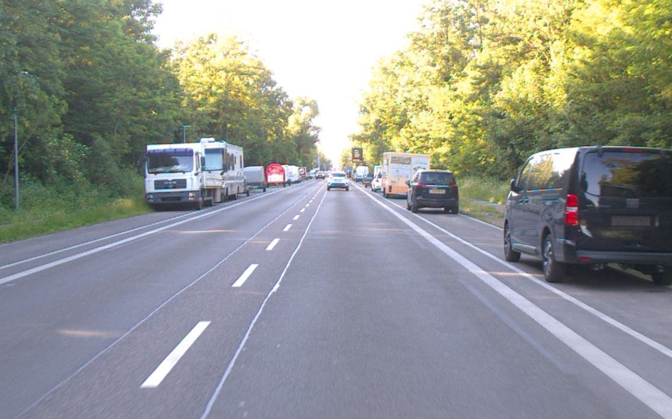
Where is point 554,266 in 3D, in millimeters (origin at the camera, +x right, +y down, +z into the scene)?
(3171, 793, 13535)

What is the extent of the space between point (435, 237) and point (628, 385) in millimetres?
16023

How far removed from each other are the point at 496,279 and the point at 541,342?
16.8 ft

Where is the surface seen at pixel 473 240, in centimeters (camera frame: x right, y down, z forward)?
(323, 70, 2204)

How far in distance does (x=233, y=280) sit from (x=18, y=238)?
12634mm

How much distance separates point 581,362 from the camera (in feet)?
25.1

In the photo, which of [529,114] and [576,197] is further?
[529,114]

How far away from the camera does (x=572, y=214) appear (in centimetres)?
1287

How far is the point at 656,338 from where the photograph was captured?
8.92 meters

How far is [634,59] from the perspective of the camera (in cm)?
2660

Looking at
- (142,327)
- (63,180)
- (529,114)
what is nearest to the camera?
(142,327)

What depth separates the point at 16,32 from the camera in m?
39.1

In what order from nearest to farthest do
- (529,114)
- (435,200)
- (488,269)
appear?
(488,269) → (435,200) → (529,114)

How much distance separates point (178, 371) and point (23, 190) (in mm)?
35668

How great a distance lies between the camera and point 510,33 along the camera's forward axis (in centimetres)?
4874

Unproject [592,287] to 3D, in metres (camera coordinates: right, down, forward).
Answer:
(3.56, 1.04, 12.98)

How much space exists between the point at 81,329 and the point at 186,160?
107 feet

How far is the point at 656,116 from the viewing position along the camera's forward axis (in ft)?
96.7

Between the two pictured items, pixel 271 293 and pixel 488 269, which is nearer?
pixel 271 293

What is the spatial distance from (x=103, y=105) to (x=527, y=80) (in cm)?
2280

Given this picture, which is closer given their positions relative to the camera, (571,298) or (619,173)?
(571,298)

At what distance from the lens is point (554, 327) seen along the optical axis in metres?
9.51

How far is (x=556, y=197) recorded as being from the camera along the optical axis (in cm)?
1301
